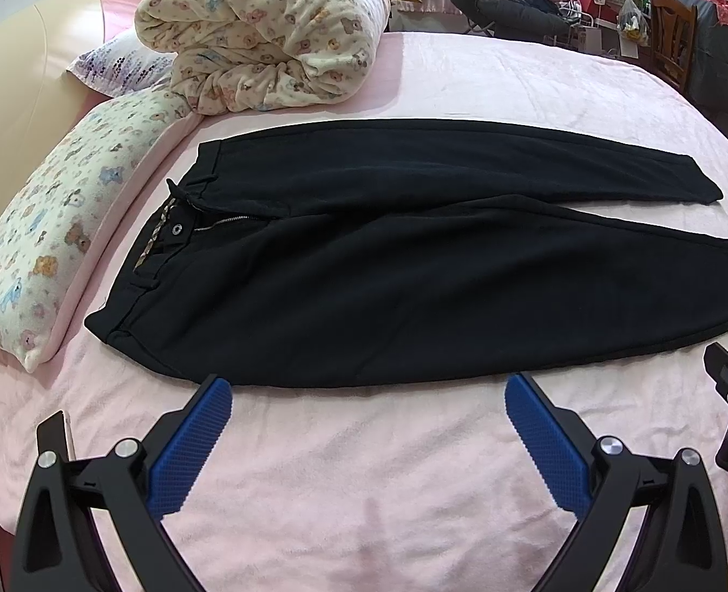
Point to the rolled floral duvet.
(268, 34)
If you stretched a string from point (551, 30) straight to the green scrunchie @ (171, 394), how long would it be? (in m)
I'd need a view that shows the green scrunchie, and this one doesn't.
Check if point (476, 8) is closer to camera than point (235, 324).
No.
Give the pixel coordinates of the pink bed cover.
(349, 483)
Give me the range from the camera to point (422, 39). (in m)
0.787 meters.
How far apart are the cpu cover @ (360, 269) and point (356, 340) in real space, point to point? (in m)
I can't find the cpu cover in this picture.
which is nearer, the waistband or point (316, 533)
Point (316, 533).
